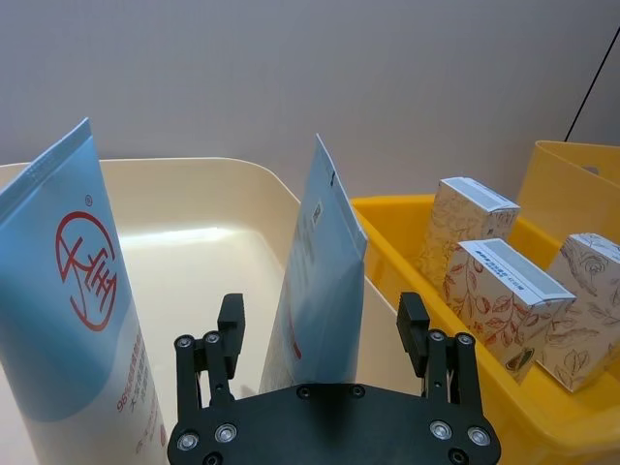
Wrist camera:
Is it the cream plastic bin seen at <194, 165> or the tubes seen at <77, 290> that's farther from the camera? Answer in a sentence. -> Of the cream plastic bin seen at <194, 165> and the tubes seen at <77, 290>, the camera is farther from the cream plastic bin.
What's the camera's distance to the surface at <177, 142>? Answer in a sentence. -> From the viewpoint of this photo, the surface at <177, 142> is 13.9 inches away.
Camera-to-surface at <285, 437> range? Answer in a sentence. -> The camera's distance to the surface at <285, 437> comes out to 4.2 inches.
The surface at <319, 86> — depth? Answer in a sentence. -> Measured from the camera, the surface at <319, 86> is 14.6 inches away.
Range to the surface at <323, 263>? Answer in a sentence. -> Along the camera's viewing axis, the surface at <323, 263> is 5.2 inches out.
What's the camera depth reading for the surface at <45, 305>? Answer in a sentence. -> In camera coordinates, the surface at <45, 305> has a depth of 3.6 inches.
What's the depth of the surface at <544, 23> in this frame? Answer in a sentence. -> From the lens, the surface at <544, 23> is about 16.6 inches away.
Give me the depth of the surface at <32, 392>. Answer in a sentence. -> The estimated depth of the surface at <32, 392> from the camera is 3.9 inches.
